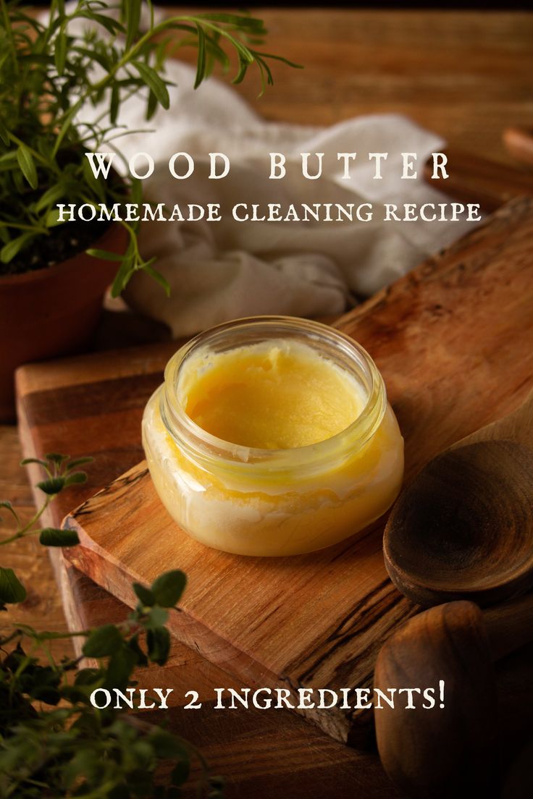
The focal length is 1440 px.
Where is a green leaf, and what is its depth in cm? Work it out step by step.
Location: (200, 56)
Edge pixels: (197, 87), (200, 26)
Apparent size = sqrt((200 - 197)^2 + (87 - 26)^2) = 61 px
Real size: about 2.1 cm
Distance from the camera = focal length * real size / apparent size = 1440 * 2.1 / 61 = 49.6 cm
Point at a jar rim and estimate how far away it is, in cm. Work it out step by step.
Location: (262, 456)
Edge pixels: (161, 412), (385, 389)
Apparent size = sqrt((385 - 161)^2 + (412 - 389)^2) = 225 px
Real size: about 7.6 cm
Distance from the camera = focal length * real size / apparent size = 1440 * 7.6 / 225 = 48.6 cm
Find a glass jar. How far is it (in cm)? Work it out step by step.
Location: (274, 477)
Edge pixels: (145, 448), (401, 458)
Apparent size = sqrt((401 - 145)^2 + (458 - 448)^2) = 256 px
Real size: about 8.6 cm
Distance from the camera = focal length * real size / apparent size = 1440 * 8.6 / 256 = 48.4 cm
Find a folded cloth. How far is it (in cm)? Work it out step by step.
Location: (271, 246)
Edge pixels: (144, 195), (466, 223)
Apparent size = sqrt((466 - 144)^2 + (223 - 195)^2) = 323 px
Real size: about 14.7 cm
Distance from the camera = focal length * real size / apparent size = 1440 * 14.7 / 323 = 65.5 cm
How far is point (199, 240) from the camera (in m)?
0.639
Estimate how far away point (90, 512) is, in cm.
50.9
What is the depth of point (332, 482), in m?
0.479
